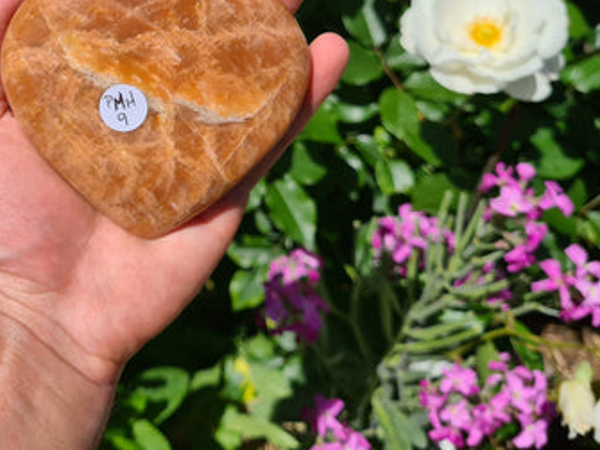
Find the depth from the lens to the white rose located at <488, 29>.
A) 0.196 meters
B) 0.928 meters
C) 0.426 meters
C

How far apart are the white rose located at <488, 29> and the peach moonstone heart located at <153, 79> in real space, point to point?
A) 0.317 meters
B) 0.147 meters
B

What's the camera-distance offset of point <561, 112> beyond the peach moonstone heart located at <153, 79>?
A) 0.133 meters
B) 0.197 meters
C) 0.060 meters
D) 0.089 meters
D

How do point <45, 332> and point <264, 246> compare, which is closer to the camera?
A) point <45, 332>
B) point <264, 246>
A

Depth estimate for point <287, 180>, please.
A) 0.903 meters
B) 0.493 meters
B

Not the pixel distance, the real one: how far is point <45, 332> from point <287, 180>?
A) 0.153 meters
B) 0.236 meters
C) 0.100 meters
A

